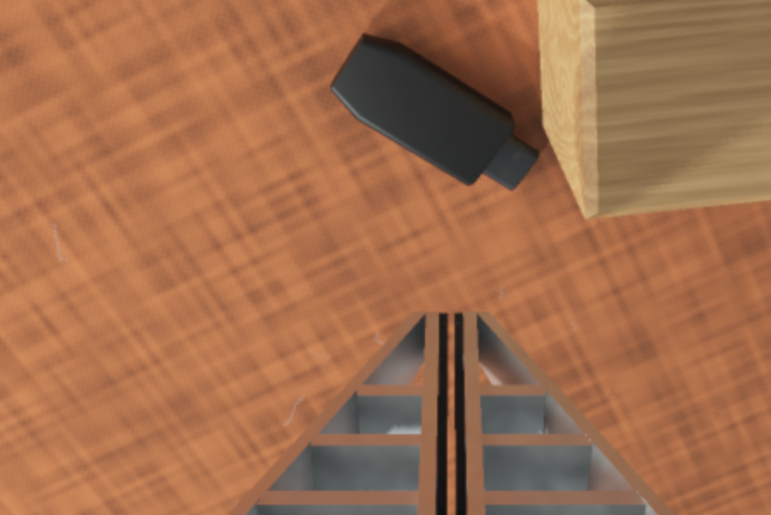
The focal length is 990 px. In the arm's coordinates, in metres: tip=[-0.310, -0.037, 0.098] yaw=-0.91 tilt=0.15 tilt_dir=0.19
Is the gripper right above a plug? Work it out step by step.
Plug: at (431, 112)
Spot straight below the gripper: (431, 184)
Gap right in the picture: about -0.001 m
Gap up in the picture: about 0.016 m
Picture right, in the arm's axes = (cos(yaw), sin(yaw)) = (cos(-0.91), sin(-0.91)) = (0.614, -0.790)
Picture up, in the arm's axes = (-sin(yaw), cos(yaw)) = (0.790, 0.614)
Move = gap right * picture right + gap up * picture up = -0.001 * (0.614, -0.790) + 0.016 * (0.790, 0.614) = (0.012, 0.011) m
Goal = tip + move = (-0.310, -0.037) + (0.012, 0.011) = (-0.298, -0.026) m
Length of the move = sqrt(0.012^2 + 0.011^2) = 0.016 m
Lined up (within 0.02 m)? 0.016 < 0.02, so yes
